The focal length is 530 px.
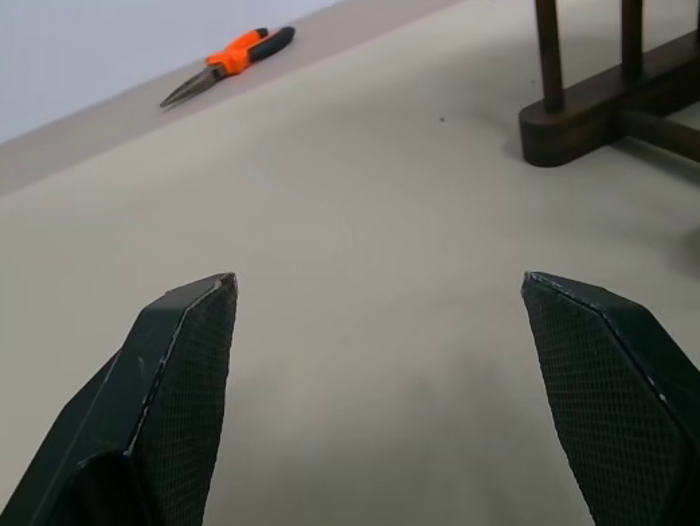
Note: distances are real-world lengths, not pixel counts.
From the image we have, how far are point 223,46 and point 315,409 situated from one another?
53.9 centimetres

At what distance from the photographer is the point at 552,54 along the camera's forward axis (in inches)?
7.80

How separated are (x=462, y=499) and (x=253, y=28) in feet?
1.891

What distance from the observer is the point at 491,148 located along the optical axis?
0.236 metres

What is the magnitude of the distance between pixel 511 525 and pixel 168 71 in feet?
1.924

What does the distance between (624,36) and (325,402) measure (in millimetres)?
185

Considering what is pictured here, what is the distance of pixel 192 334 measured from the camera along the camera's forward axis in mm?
78

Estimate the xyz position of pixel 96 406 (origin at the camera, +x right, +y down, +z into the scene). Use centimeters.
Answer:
(-3.0, 1.7, 6.3)

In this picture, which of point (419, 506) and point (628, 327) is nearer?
point (628, 327)

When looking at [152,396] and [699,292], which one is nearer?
[152,396]

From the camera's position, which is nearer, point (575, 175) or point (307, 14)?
point (575, 175)

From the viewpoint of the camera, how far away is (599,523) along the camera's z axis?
0.079m

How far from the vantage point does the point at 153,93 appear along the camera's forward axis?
51.5cm

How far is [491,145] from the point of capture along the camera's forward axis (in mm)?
237

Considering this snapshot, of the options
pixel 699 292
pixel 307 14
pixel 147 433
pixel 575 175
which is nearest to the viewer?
pixel 147 433

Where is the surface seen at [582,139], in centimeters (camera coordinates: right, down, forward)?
(9.1, -4.9, 20.9)

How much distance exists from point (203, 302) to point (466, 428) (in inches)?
2.66

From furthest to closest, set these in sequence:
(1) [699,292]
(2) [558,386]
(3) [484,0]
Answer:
(3) [484,0], (1) [699,292], (2) [558,386]

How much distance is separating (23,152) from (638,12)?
50.3 centimetres

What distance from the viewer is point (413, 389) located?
0.134 metres

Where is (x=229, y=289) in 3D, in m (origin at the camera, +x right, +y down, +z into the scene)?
(-0.022, 0.005, 0.097)

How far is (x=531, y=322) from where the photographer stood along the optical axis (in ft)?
0.332

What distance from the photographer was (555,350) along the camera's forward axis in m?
0.092
